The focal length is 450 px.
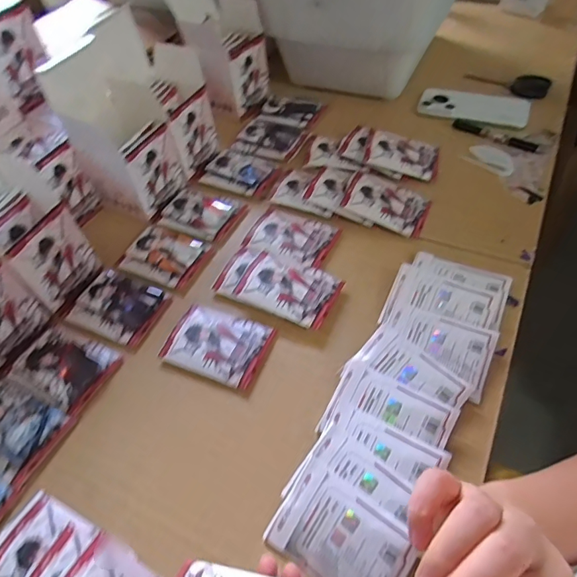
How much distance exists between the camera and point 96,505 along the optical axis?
0.386 m

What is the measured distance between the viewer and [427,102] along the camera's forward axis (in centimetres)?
71.6

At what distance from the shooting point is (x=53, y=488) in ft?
1.300

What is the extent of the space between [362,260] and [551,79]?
20.83 inches

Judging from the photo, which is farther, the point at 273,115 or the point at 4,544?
the point at 273,115

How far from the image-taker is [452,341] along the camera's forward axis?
0.437 m

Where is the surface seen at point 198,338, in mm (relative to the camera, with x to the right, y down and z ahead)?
(-95, 52, 470)

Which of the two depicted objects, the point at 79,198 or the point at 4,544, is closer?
the point at 4,544

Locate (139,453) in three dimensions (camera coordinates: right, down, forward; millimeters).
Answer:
(-139, 153, 417)

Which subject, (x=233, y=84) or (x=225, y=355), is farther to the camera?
(x=233, y=84)

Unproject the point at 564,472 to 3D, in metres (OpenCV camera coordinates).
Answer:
(0.202, 0.134, 0.328)

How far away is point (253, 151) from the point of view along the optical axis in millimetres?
677

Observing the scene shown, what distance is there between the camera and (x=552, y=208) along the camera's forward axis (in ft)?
3.914

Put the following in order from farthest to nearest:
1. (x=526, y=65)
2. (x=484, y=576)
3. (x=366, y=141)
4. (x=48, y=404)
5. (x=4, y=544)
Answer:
(x=526, y=65) → (x=366, y=141) → (x=48, y=404) → (x=4, y=544) → (x=484, y=576)

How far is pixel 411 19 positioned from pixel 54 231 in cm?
53.6

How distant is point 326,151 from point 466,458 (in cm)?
44.2

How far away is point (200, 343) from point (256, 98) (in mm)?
461

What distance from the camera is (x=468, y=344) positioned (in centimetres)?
43.4

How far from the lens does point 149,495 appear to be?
15.40 inches

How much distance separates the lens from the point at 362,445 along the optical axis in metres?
0.378

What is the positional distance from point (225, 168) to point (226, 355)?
0.296 m

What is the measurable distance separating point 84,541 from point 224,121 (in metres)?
0.617

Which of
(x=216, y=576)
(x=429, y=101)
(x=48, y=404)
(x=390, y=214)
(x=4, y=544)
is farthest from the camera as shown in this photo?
(x=429, y=101)
